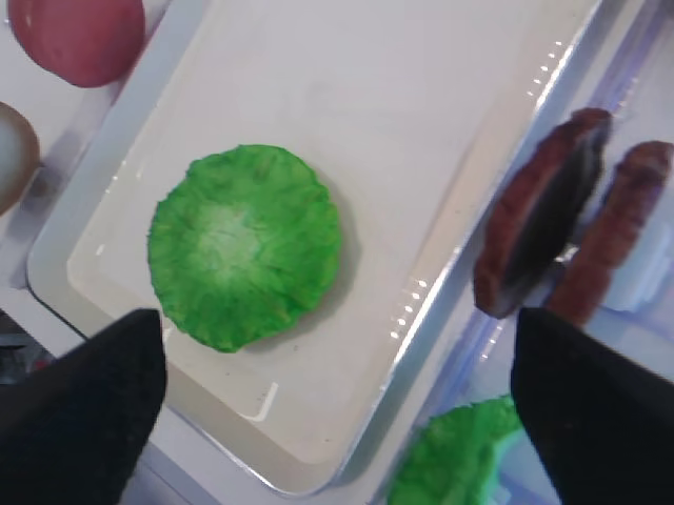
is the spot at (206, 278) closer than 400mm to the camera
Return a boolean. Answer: true
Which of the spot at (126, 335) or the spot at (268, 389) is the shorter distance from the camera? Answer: The spot at (126, 335) is nearer the lens.
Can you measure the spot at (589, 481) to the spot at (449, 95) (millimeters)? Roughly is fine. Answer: Roughly 240mm in a straight line.
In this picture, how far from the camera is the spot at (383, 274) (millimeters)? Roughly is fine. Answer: It's roughly 289mm from the lens.
